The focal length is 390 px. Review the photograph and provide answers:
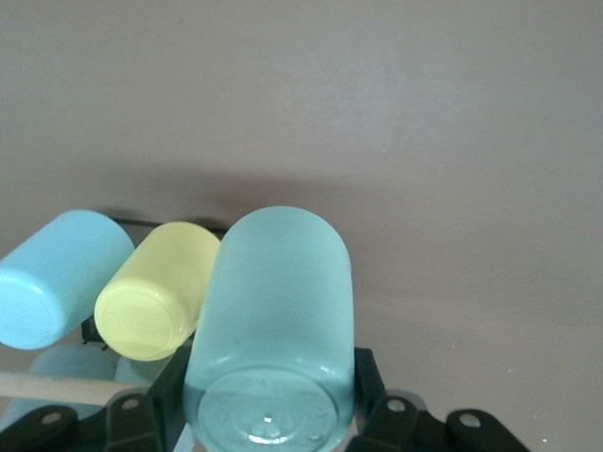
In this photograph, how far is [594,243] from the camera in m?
0.382

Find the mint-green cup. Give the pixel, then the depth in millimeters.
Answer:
(272, 334), 124 millimeters

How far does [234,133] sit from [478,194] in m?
0.240

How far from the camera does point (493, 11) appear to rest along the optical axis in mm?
336

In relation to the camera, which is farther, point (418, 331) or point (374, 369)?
point (418, 331)

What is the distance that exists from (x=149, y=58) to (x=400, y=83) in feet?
0.748

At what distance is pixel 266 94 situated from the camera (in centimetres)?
35.6

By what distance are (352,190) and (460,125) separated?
116 mm

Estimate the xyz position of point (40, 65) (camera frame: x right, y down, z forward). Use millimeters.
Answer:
(-238, -147, 354)

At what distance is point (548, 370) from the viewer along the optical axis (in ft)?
1.362

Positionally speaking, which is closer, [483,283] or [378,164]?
[378,164]

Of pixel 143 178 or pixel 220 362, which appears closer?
pixel 220 362

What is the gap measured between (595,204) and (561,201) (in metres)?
0.034

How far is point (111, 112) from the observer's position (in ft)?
1.187

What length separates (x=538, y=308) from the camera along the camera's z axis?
15.71 inches

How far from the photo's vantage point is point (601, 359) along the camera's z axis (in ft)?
1.349

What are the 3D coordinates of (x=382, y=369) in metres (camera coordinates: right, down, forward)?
(0.087, 0.155, 0.418)

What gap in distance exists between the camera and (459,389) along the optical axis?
0.421 m
